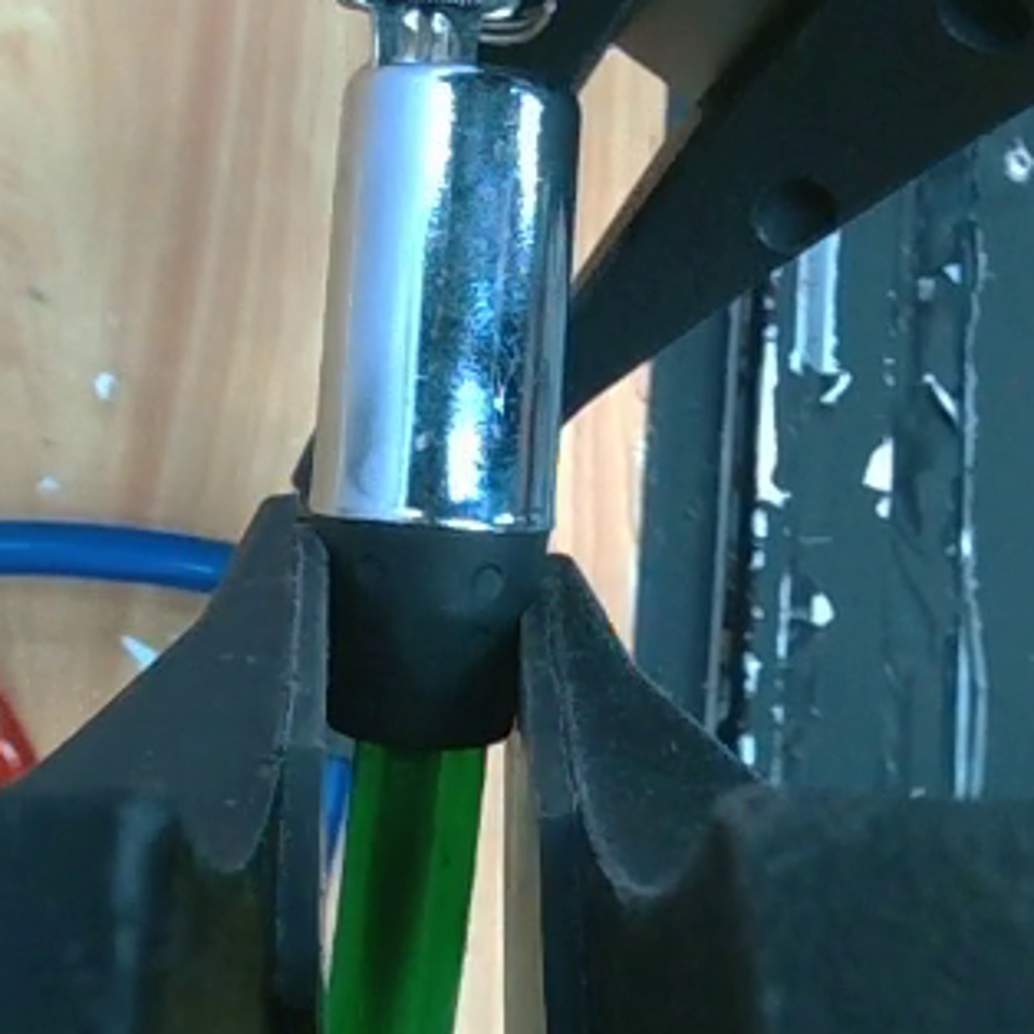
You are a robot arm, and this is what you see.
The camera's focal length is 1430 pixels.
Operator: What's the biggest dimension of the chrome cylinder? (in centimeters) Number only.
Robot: 4.1
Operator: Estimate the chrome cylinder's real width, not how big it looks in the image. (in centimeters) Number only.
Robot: 2.1
